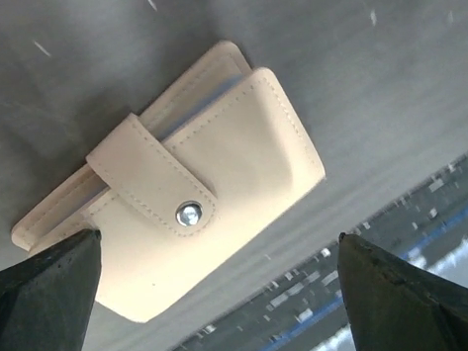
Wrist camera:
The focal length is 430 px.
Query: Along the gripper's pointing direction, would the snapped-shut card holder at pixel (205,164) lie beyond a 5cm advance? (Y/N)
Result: N
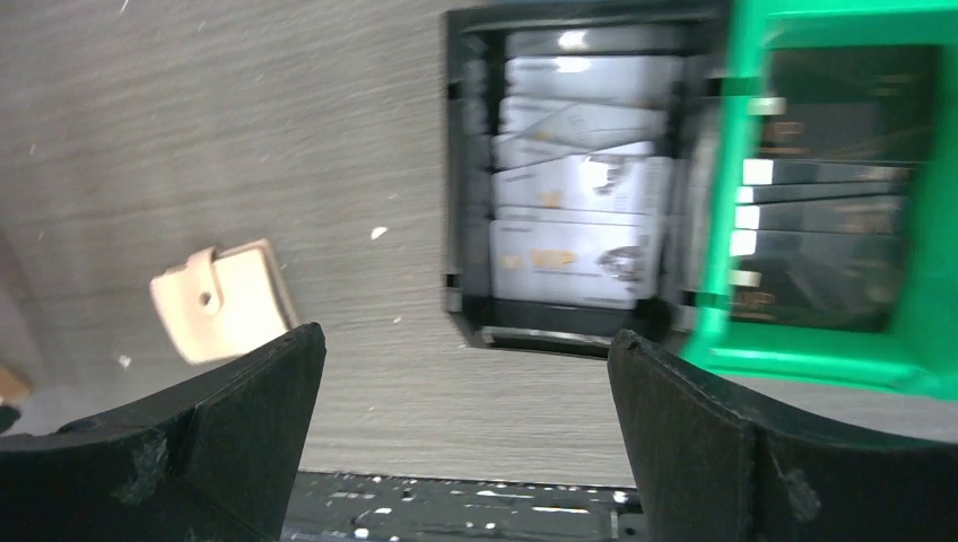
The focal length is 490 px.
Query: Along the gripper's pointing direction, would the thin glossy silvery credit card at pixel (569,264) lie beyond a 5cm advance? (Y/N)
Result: Y
